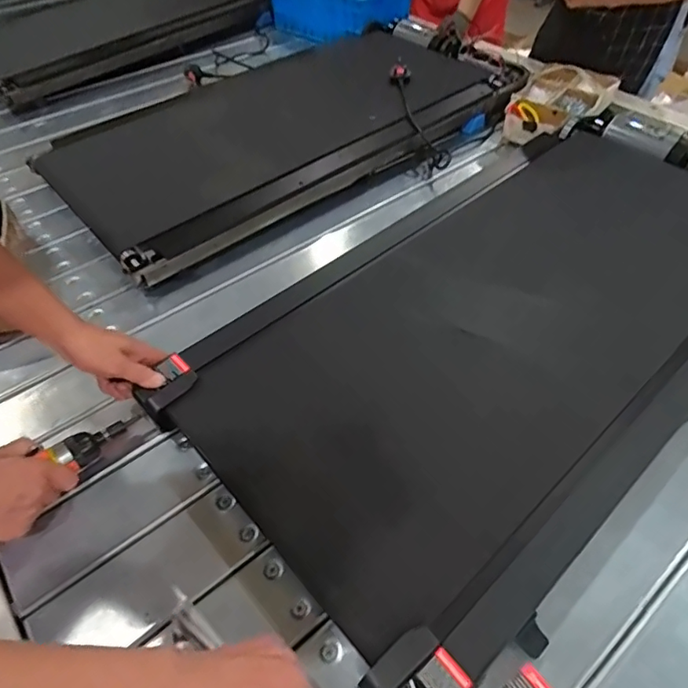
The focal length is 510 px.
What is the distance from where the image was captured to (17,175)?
1093 mm

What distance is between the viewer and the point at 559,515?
530 millimetres

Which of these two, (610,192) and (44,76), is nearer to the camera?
(610,192)

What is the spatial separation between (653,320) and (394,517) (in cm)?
44.6

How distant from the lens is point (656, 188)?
1.021m

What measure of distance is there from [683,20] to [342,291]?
1.220 m

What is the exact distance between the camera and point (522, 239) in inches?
29.63

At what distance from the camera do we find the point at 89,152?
3.547 feet

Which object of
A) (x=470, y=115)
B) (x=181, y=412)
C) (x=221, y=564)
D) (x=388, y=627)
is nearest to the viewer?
(x=388, y=627)

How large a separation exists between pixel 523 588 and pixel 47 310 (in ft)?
1.936

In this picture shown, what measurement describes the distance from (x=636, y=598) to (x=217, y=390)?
52.1 cm

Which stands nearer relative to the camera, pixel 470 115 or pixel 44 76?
pixel 470 115

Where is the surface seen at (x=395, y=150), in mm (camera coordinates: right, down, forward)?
(108, -408, 1082)

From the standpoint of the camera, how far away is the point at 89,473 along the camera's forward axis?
0.639 metres

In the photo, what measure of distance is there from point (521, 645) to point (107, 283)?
31.52 inches

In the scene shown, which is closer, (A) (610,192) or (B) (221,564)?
(B) (221,564)

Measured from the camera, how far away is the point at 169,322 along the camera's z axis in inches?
32.12

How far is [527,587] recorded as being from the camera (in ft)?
1.592

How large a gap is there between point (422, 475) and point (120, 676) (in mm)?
345

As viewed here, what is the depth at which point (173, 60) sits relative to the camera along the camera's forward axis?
1.550 meters

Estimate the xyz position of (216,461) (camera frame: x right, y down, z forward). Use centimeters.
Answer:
(-15.7, 14.4, 63.1)

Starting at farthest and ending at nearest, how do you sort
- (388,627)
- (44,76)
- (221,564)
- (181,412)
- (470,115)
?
(44,76), (470,115), (181,412), (221,564), (388,627)

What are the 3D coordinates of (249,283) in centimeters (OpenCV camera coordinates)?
(-16.6, -10.6, 89.8)
